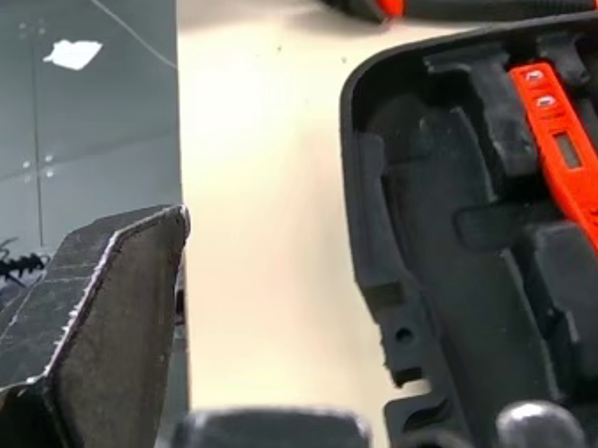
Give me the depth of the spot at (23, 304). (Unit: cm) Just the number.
7
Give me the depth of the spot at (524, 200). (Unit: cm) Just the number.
24
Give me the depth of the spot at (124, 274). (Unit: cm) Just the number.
8
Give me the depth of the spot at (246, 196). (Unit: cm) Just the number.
26
